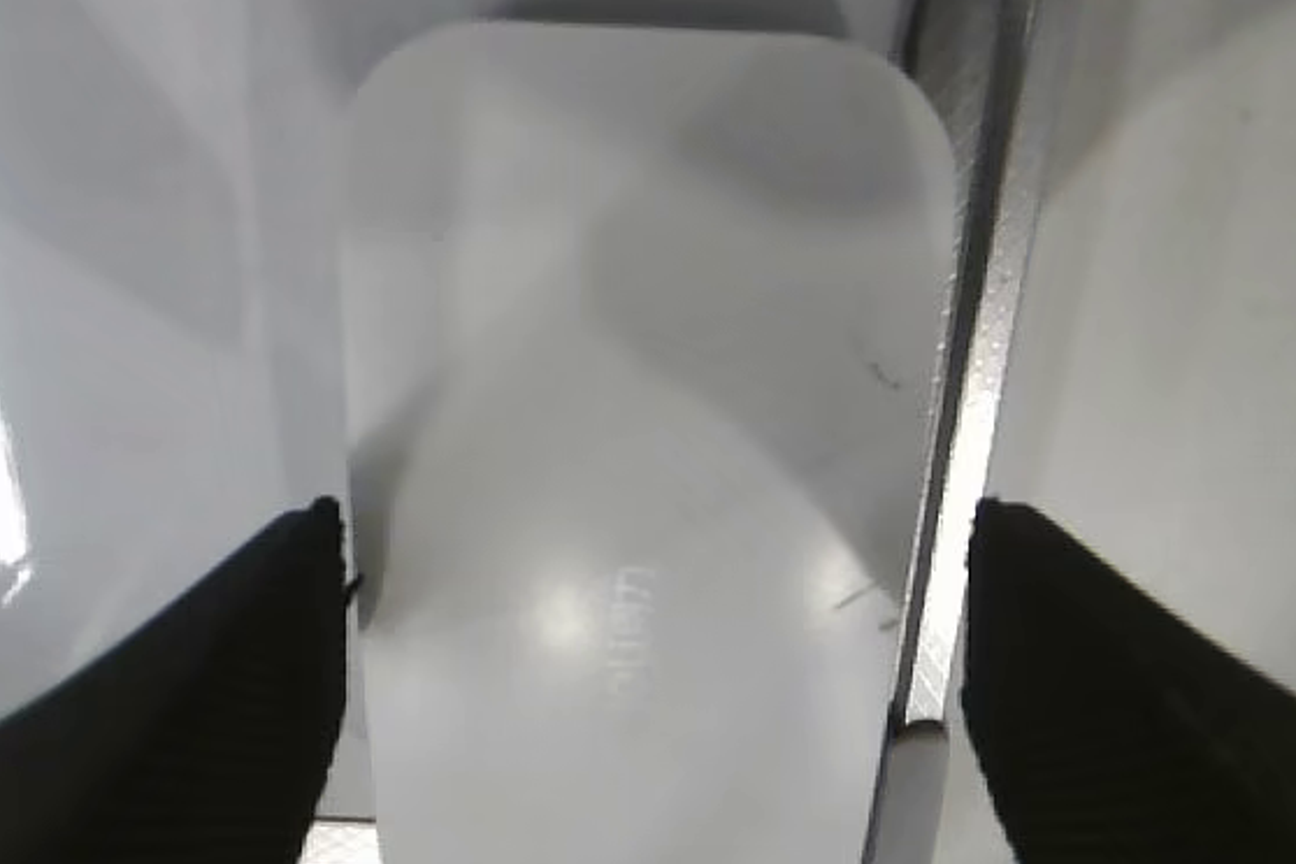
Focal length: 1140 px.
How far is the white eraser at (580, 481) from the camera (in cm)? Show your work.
Physical size ~ 6.1 cm
Endpoints: (354, 481), (918, 481)
Size in the image = 918 - 354 = 564 px
Distance = focal length * physical size / size in the image = 1140 * 6.1 / 564 = 12.3 cm
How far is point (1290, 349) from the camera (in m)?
0.160
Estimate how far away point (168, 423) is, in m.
0.160
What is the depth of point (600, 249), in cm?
11.7
